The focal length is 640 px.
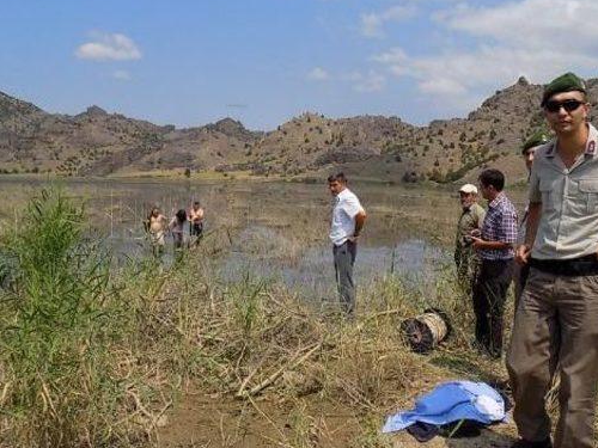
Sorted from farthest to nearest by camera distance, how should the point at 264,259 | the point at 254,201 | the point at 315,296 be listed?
1. the point at 254,201
2. the point at 264,259
3. the point at 315,296

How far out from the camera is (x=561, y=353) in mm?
3057

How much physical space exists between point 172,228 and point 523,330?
9940mm

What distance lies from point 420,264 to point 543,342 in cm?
944

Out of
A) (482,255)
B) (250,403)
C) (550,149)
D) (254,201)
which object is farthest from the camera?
(254,201)

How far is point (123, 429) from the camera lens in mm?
3399

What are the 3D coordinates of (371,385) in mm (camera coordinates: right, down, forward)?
(484, 1081, 4251)

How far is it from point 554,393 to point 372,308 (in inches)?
93.1

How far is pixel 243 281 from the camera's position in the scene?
565 centimetres

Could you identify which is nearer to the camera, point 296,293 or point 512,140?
point 296,293

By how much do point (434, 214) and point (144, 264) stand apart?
2025 centimetres

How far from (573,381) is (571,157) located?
3.52 feet

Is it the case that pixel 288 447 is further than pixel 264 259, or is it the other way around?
pixel 264 259

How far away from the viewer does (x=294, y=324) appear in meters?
5.11

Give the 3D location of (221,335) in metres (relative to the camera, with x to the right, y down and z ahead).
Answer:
(-0.59, 0.85, 4.90)

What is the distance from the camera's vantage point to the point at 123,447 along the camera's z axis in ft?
10.8

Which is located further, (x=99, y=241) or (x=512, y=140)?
(x=512, y=140)

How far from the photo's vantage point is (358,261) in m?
14.0

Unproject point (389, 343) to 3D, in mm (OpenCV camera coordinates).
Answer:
(668, 885, 4698)

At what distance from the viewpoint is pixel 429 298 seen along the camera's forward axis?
6.45m

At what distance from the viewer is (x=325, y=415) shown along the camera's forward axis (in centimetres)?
401

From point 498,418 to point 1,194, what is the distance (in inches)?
986

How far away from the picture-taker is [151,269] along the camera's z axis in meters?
5.36
